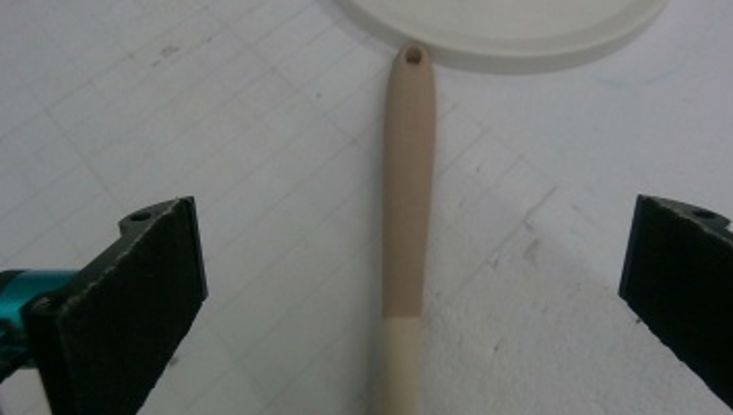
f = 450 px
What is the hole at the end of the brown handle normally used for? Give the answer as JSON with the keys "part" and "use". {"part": "hole in the handle", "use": "hanging it up on a hook"}
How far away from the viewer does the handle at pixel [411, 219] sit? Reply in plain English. Its depth is about 175 millimetres.
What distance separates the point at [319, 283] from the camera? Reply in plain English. Depth: 177 millimetres.
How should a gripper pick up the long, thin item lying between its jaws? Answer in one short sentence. Close the jaws gently on both of its long sides.
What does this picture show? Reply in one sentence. A brown and cream stick-like handle with a hole in its end lies on a pale, marked surface between two black gripper jaws, with part of a whitish rounded object at the top.
